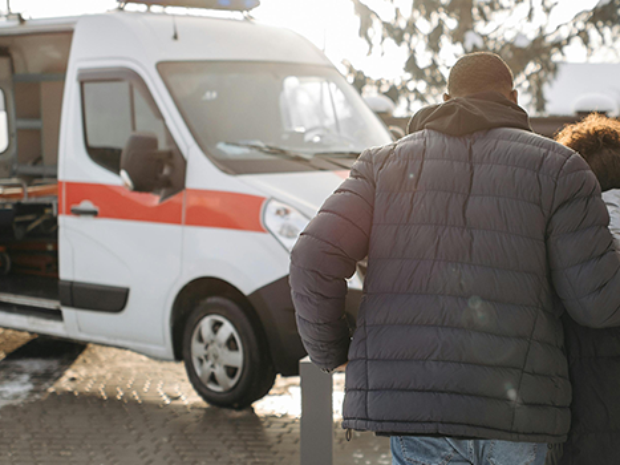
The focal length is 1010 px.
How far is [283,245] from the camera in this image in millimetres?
5239

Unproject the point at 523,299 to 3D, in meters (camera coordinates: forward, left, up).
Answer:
(2.31, -0.50, -0.16)

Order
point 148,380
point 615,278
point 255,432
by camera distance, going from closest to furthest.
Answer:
point 615,278 → point 255,432 → point 148,380

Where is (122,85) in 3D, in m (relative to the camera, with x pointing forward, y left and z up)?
(6.13, 1.10, 0.87)

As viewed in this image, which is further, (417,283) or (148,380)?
(148,380)

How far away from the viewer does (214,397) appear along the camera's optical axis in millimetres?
5766

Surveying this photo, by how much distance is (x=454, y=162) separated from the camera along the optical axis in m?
2.39

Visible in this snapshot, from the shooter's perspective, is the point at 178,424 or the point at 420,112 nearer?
the point at 420,112

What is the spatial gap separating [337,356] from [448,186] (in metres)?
0.56

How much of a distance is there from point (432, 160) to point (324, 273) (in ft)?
1.23

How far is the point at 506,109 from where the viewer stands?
2.47 meters

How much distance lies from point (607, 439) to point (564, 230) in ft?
1.75

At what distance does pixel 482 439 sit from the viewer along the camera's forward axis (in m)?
2.33

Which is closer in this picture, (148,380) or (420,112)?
(420,112)

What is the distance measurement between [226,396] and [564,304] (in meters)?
3.60

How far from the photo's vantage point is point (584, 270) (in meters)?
2.28

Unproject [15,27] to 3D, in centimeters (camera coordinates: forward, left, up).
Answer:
(680, 189, 133)

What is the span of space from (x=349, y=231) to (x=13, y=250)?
22.1 feet

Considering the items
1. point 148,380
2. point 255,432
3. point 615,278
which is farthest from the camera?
point 148,380

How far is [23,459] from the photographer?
202 inches

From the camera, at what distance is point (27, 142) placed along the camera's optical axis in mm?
9781

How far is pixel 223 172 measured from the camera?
553 centimetres

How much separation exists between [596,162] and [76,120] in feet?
14.2
